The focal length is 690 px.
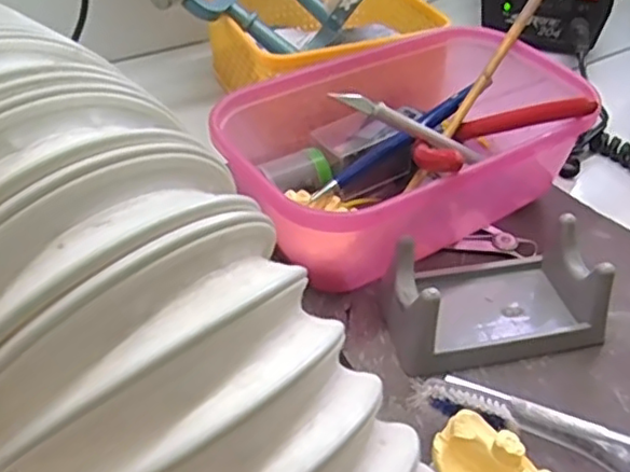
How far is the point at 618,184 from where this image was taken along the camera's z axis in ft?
1.381

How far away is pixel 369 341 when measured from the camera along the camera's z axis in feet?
1.020

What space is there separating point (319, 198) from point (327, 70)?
0.248 ft

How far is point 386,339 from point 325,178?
0.097 metres

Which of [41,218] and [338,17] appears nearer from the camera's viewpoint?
[41,218]

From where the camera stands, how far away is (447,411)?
0.252m

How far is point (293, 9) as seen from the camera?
0.502m

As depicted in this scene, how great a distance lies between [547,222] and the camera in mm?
382

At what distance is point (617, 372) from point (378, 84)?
0.695ft

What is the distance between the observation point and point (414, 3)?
1.510 feet

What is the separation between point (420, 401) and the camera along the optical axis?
256 mm

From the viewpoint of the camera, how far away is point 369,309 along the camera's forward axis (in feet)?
1.065

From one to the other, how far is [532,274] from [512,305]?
0.025m

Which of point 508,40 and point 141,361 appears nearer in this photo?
point 141,361

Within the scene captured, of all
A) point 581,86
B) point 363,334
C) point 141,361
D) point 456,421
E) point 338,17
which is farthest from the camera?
point 338,17

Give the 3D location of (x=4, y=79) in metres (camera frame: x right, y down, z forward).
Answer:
(-0.046, -0.023, 0.106)

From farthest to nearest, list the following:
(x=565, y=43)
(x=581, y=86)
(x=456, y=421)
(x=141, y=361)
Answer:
1. (x=565, y=43)
2. (x=581, y=86)
3. (x=456, y=421)
4. (x=141, y=361)

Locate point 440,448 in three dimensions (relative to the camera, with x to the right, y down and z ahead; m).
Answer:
(0.044, 0.075, 0.239)

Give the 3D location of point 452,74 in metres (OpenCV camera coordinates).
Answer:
(0.089, -0.104, 0.437)

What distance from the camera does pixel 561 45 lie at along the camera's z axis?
21.46 inches

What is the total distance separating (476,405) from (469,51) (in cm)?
25.3

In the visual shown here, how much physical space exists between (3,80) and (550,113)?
292 millimetres

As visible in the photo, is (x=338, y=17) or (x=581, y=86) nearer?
(x=581, y=86)
